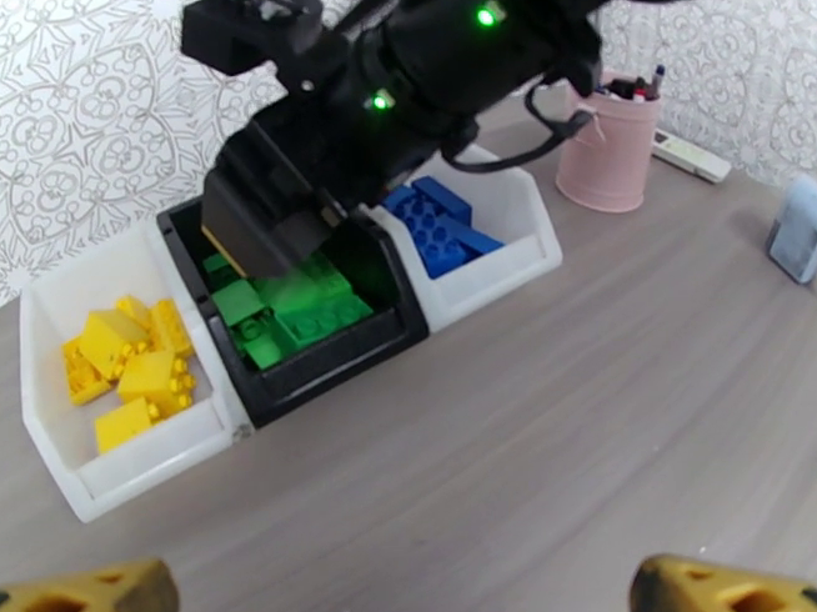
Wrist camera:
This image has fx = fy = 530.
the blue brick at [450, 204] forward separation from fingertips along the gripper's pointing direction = 35.4 cm
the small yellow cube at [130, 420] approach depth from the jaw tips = 17.1 cm
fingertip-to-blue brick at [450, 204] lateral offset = Right: 4.5 cm
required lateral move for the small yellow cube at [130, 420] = Left
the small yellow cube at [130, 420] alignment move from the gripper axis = Left: 15.8 cm / down: 8.5 cm
